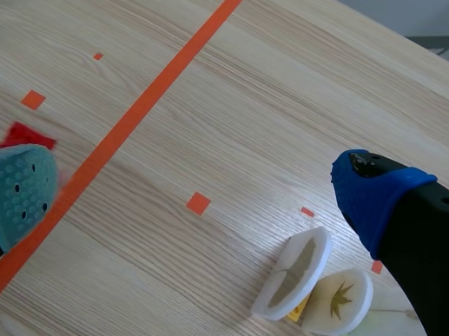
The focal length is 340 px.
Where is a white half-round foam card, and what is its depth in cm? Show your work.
Pixel: (293, 277)
Edges: (270, 319), (321, 226)
Apparent span = sqrt((321 - 270)**2 + (319 - 226)**2) = 106 px
Actual span ~ 8.9 cm
Depth = focal length * actual span / apparent span = 340 * 8.9 / 106 = 28.5 cm
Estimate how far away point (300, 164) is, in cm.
40.0
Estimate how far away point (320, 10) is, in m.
0.511
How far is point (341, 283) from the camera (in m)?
0.311
